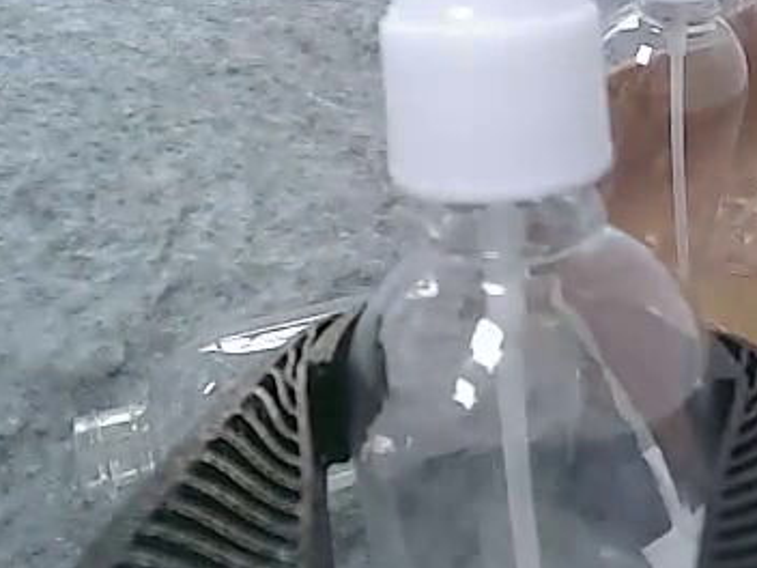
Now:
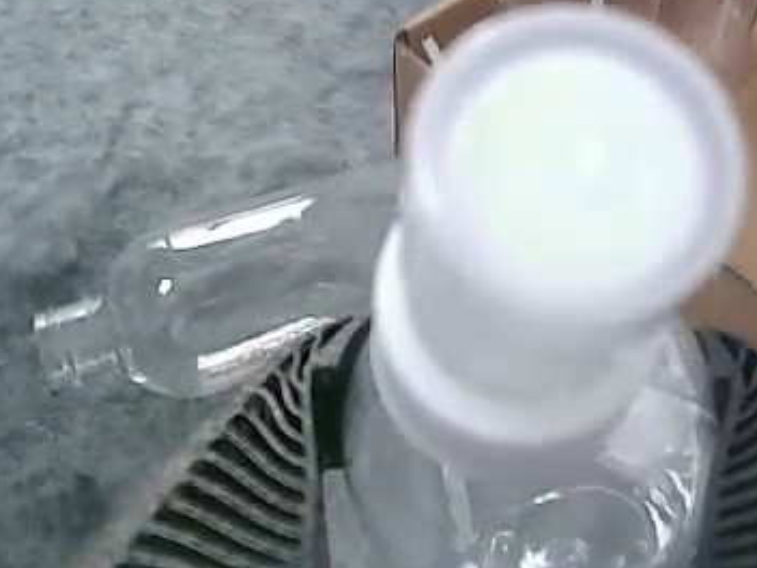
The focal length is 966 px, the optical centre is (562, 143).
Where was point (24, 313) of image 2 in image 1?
[65, 417]
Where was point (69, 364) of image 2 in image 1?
[107, 474]
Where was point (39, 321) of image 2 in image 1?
[80, 426]
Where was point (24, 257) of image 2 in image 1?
[70, 357]
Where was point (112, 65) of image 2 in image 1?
[175, 168]
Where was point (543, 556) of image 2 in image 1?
out of view
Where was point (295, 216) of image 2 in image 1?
hidden
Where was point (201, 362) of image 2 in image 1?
hidden
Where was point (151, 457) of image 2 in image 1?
out of view
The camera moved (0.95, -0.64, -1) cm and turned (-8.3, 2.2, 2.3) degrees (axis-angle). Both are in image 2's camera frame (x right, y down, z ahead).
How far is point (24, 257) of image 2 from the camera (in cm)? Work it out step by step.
In image 1: (70, 357)
Lens distortion: small
Without the rotation = (70, 357) rotated by (8.3, -2.2, -2.3) degrees = (40, 237)
Parallax in y = 237 − 257 = -20 px
Pixels from centre = 237 − 143 = 94 px
Depth = (focal length × move down − pixels from centre × move ahead) ÷ parallax = (966 × (-0.64) − 94 × (-1)) ÷ (-20) = (-618.24 − (-94)) ÷ (-20) = -524.24 ÷ (-20) = 26.2 cm
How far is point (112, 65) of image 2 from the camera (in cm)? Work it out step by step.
In image 1: (175, 168)
Lens distortion: small
Without the rotation = (175, 168) rotated by (8.3, -2.2, -2.3) degrees = (127, 43)
Parallax in y = 43 − 65 = -22 px
Pixels from centre = 43 − 143 = -100 px
Depth = (focal length × move down − pixels from centre × move ahead) ÷ parallax = (966 × (-0.64) − (-100) × (-1)) ÷ (-22) = (-618.24 − 100) ÷ (-22) = -718.24 ÷ (-22) = 32.6 cm
